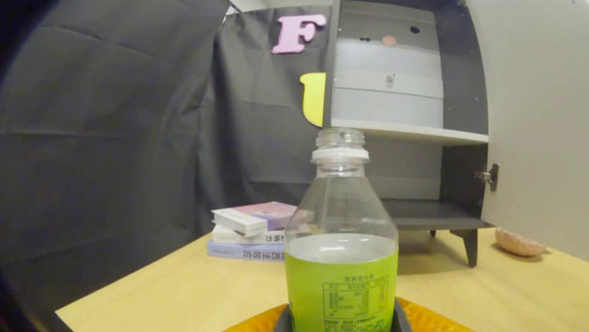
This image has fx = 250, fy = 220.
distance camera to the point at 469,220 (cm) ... 43
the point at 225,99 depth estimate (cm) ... 116
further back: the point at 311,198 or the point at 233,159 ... point at 233,159
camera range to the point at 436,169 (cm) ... 69
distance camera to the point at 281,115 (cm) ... 112
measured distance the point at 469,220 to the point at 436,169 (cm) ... 30
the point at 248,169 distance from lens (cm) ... 111
